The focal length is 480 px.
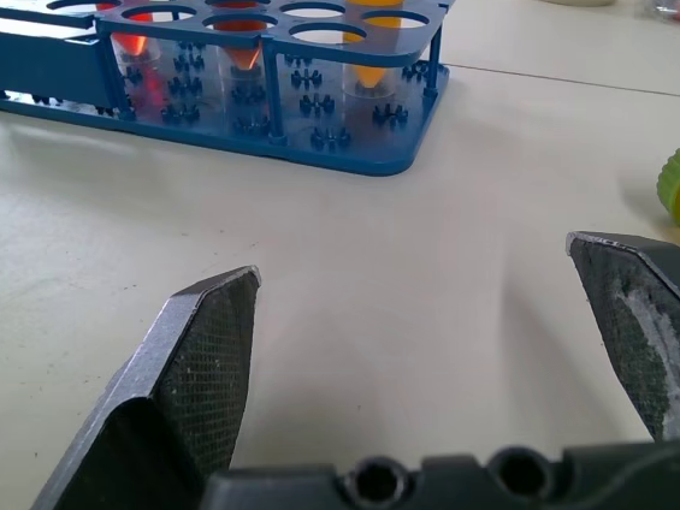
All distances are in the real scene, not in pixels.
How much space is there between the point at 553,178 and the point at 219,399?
16.0cm

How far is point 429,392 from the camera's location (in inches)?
4.39

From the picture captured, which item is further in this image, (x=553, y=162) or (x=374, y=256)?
(x=553, y=162)

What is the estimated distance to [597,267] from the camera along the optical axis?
91mm

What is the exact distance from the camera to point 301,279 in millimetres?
138

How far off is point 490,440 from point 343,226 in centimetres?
8.1

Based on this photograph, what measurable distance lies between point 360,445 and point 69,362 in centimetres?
7.4

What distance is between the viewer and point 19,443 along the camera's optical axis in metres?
0.101

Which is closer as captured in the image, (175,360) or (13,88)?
(175,360)

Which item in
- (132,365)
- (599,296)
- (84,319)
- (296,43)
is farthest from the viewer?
(296,43)

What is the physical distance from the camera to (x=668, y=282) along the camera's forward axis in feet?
0.220

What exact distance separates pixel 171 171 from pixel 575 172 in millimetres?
162

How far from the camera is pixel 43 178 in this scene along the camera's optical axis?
0.181m

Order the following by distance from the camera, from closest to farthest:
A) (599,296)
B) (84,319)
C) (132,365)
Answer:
(132,365) → (599,296) → (84,319)

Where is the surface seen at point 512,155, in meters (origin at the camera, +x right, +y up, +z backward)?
(0.073, 0.042, -0.199)

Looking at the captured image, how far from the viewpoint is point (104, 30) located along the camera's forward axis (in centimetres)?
18.7

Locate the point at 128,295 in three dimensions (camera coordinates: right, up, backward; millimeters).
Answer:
(-60, -11, -134)

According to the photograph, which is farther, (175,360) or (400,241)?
(400,241)

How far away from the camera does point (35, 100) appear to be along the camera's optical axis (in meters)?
0.214

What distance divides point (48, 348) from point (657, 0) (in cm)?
52.2

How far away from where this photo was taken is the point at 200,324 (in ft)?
0.244

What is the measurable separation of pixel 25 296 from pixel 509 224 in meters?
0.149

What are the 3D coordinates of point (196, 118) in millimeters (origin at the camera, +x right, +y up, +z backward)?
(-62, 59, -206)
